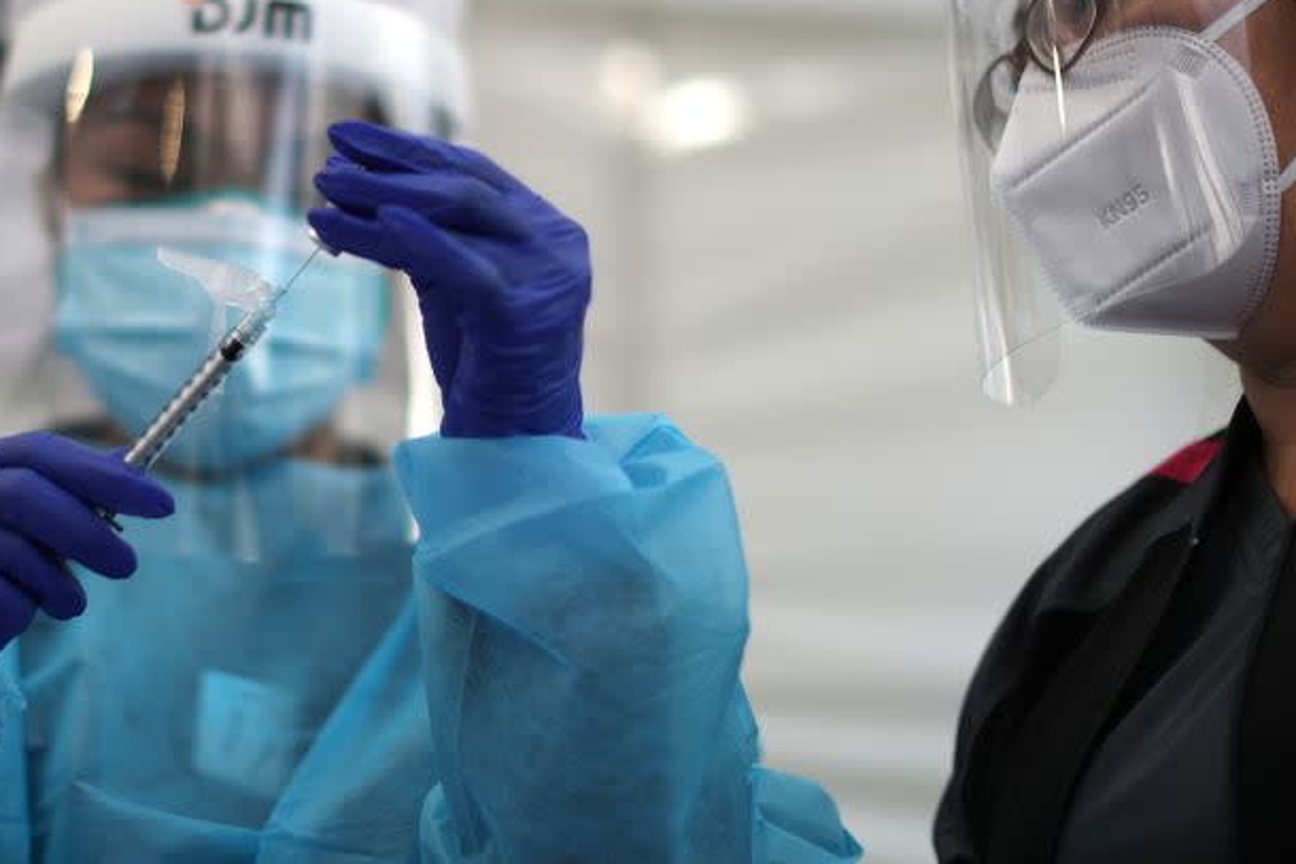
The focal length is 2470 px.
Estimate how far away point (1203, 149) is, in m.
0.98
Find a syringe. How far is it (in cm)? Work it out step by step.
Position in the image: (209, 376)
Edge pixels: (98, 512), (321, 243)
Size in the image = sqrt((321 - 98)^2 + (512 - 243)^2) = 349 px
True size ≈ 13.9 cm
Distance from the camera = focal length * true size / size in the image = 2470 * 13.9 / 349 = 98.4 cm
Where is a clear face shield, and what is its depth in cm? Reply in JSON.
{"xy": [215, 245], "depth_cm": 113.6}
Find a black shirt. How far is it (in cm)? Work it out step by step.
Position in the image: (1186, 701)
Edge pixels: (1131, 858), (1263, 468)
Size in the image = sqrt((1263 - 1131)^2 + (858 - 468)^2) = 412 px
True size ≈ 15.9 cm
Distance from the camera = focal length * true size / size in the image = 2470 * 15.9 / 412 = 95.3 cm
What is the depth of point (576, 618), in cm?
91.3
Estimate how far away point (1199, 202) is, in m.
0.98
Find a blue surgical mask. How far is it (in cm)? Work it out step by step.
Position in the image: (188, 317)
Edge pixels: (60, 283), (370, 368)
Size in the image = sqrt((370 - 60)^2 + (368 - 283)^2) = 321 px
True size ≈ 14.9 cm
Distance from the camera = focal length * true size / size in the image = 2470 * 14.9 / 321 = 114.7 cm
